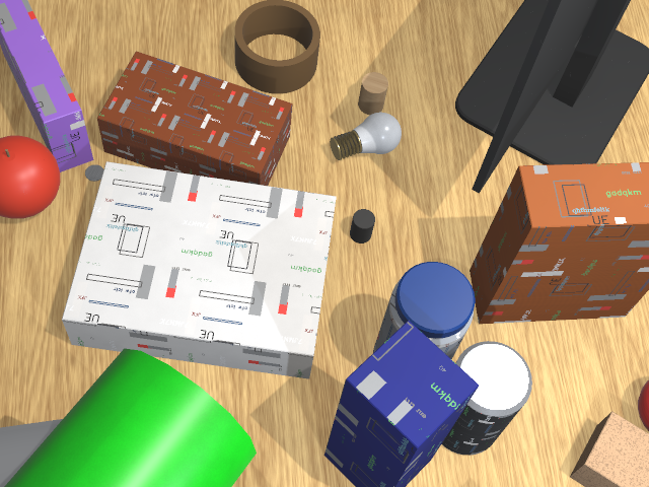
In this photo, does the box at 42,82 lie less than 54 inches from the point the shot was taken from?
Answer:
yep
What depth would a depth sensor at the camera report for point 632,282? Measure in inches. Number only.
Answer:
35.1
Find the real distance, not the image one, between point 224,203 and the box at 42,82. Measure in inches. Number only.
Answer:
8.4
what depth is point 224,203 at
Measure in inches. Number only.
Answer:
36.3
How far away from the viewer does point 259,64 sit? Measure in inches. Number only.
Answer:
40.3
